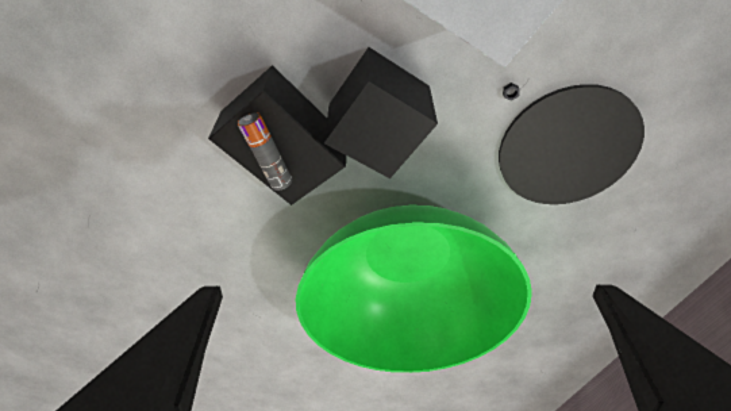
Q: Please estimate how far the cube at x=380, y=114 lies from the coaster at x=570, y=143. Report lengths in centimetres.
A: 15.2
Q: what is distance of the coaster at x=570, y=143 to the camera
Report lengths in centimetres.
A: 34.2
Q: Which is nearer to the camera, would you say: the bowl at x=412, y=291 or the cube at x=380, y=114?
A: cube
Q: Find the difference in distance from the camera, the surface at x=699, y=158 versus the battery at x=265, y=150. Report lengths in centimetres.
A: 6.3
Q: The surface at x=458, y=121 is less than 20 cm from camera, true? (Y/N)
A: N
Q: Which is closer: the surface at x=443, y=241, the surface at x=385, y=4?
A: surface at x=385, y=4
